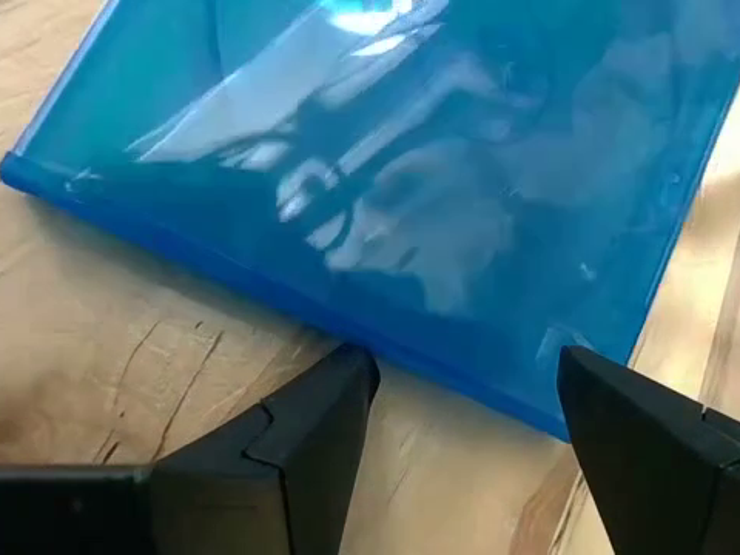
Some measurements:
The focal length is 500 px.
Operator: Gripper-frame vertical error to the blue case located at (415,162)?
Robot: In gripper coordinates, the vertical correction needed to align with the blue case located at (415,162) is 42 millimetres up.
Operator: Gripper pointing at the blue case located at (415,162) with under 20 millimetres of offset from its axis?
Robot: No
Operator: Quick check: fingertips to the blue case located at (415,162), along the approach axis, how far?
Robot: Along the gripper's pointing direction, the blue case located at (415,162) lies ahead of the fingertips by 16 millimetres.
